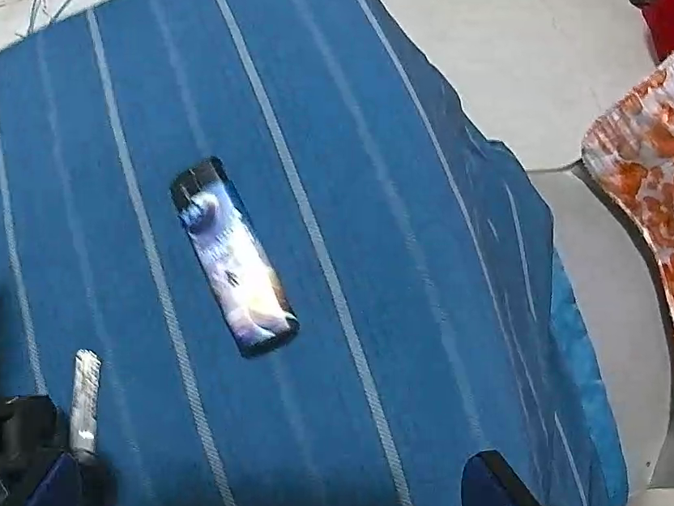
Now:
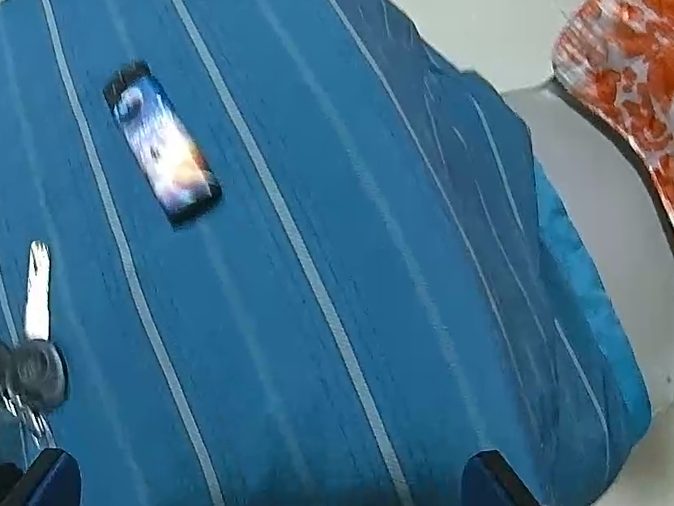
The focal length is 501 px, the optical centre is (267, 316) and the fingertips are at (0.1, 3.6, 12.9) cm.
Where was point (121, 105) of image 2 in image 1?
[192, 209]
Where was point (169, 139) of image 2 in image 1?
[245, 259]
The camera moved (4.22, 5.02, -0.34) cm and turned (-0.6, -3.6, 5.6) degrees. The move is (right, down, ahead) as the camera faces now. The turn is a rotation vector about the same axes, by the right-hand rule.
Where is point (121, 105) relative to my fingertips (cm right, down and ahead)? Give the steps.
Same point in image 1: (192, 209)
Lens distortion: too large to triangulate
Depth by eye ≈ 19.8 cm
Right of the camera ≈ -6.4 cm
Down from the camera ≈ -9.2 cm
From the fingertips = (right, down, depth) - fingertips = (-6.4, -9.2, 19.8) - (0.1, 3.6, 12.9) = (-6.5, -12.8, 6.9) cm
If I closed now, would that point be between the fingertips? no
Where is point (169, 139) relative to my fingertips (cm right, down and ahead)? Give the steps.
Same point in image 1: (245, 259)
Lens distortion: too large to triangulate
Depth by eye ≈ 19.1 cm
Right of the camera ≈ -4.0 cm
Down from the camera ≈ -7.2 cm
From the fingertips = (right, down, depth) - fingertips = (-4.0, -7.2, 19.1) - (0.1, 3.6, 12.9) = (-4.1, -10.8, 6.2) cm
If I closed now, would that point be between the fingertips? no
